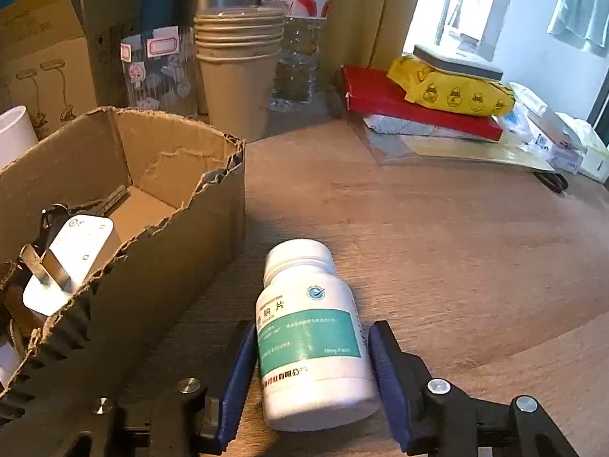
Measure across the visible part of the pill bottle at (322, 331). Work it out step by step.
Actual size: about 3.8 cm
Edge pixels: (257, 344), (360, 324)
Apparent size = sqrt((360 - 257)^2 + (344 - 324)^2) = 105 px
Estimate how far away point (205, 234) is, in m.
0.126
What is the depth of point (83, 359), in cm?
7.6
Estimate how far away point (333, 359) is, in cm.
9.4
